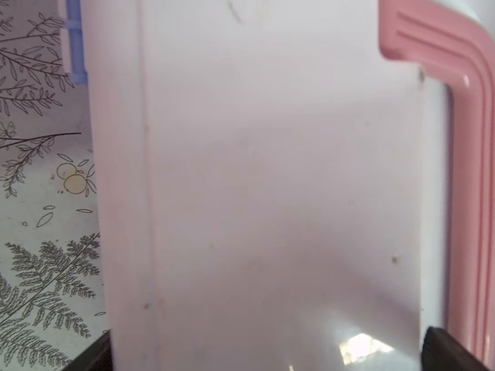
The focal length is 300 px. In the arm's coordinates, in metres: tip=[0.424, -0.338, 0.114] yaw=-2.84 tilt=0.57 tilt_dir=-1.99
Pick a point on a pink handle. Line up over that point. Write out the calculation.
Pink handle: pixel (427, 35)
Where the gripper would land: (276, 343)
Gap right in the picture ≈ 0.034 m
Gap up in the picture ≈ 0.085 m
Picture right, in the arm's axes = (cos(yaw), sin(yaw)) = (cos(-2.84), sin(-2.84)) = (-0.955, -0.297)
Picture up, in the arm's axes = (-sin(yaw), cos(yaw)) = (0.297, -0.955)
Move = gap right · picture right + gap up · picture up = 0.034 · (-0.955, -0.297) + 0.085 · (0.297, -0.955) = (-0.007, -0.091) m
Target = tip + move = (0.424, -0.338) + (-0.007, -0.091) = (0.417, -0.429) m
Distance to move = √((-0.007)² + (-0.091)²) = 0.091 m
Lined up before the move (within 0.02 m)? 0.091 ≥ 0.02, so no
